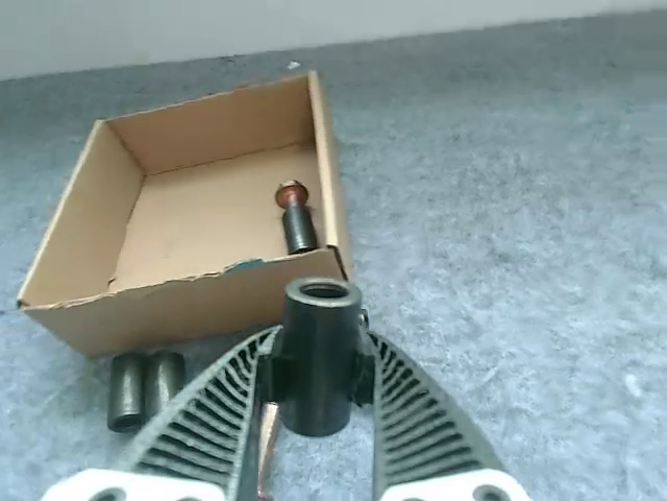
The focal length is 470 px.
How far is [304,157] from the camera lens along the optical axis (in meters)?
0.329

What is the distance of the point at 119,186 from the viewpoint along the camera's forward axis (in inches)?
12.36

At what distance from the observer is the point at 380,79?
1.225 ft

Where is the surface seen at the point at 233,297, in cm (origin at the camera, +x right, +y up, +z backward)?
(-5.3, -2.2, -22.1)

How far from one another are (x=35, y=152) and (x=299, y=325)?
1.379 ft

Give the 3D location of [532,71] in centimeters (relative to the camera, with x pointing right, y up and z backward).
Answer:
(13.4, 12.9, -33.9)

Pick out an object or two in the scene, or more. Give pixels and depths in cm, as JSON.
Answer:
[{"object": "box", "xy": [73, 240], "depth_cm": 26.0}, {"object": "black sleeve", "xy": [319, 365], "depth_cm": 10.4}]

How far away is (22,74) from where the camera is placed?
52.3 centimetres

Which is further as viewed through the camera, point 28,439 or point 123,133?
point 123,133

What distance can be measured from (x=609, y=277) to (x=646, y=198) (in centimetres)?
5.8

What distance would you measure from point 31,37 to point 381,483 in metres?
0.583

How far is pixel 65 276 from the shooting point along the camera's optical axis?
0.811ft

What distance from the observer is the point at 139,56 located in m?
0.479

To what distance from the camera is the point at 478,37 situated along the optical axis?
38.2 cm

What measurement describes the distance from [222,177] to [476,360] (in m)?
0.214

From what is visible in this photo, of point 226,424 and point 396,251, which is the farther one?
point 396,251

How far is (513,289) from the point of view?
0.229m

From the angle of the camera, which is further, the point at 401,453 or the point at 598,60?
the point at 598,60
